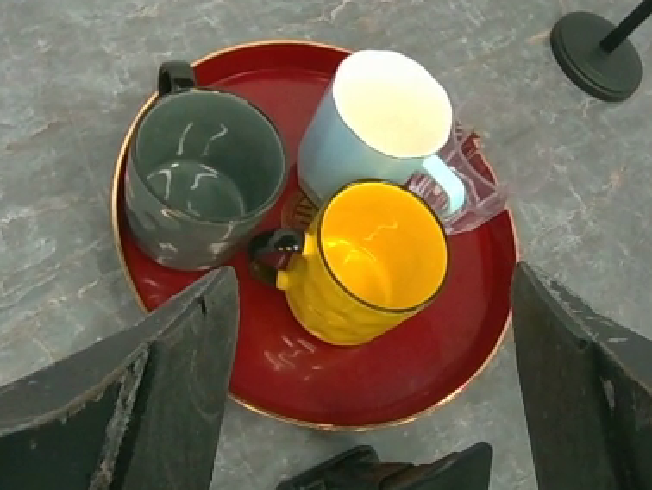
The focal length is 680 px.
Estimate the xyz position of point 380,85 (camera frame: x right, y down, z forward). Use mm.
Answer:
(35, -102, 424)

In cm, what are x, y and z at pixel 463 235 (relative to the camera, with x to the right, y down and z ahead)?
(11.1, -0.8, 54.1)

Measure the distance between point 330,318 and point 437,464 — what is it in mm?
129

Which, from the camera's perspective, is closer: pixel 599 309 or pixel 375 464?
pixel 375 464

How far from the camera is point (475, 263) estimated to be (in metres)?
0.532

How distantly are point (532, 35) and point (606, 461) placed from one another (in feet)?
2.197

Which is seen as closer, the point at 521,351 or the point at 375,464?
the point at 521,351

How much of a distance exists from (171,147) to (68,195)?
0.264 ft

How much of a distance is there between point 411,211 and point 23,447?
0.381 metres

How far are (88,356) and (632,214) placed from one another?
2.030 feet

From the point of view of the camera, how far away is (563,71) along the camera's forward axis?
0.676 m

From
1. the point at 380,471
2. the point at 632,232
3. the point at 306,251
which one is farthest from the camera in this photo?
the point at 632,232

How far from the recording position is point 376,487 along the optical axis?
12.84 inches

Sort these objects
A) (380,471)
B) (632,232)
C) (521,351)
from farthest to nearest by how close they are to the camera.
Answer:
(632,232), (380,471), (521,351)

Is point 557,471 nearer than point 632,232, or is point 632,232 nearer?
point 557,471

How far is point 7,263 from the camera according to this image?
42.2cm

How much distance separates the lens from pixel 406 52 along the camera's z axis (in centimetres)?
60.8

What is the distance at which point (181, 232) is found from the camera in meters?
0.391

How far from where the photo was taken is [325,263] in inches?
15.20

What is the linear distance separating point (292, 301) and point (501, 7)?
42.2cm

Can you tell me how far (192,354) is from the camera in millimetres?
116

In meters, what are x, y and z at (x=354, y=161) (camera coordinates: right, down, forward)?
(0.018, -0.052, 0.420)

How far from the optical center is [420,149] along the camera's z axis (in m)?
0.414
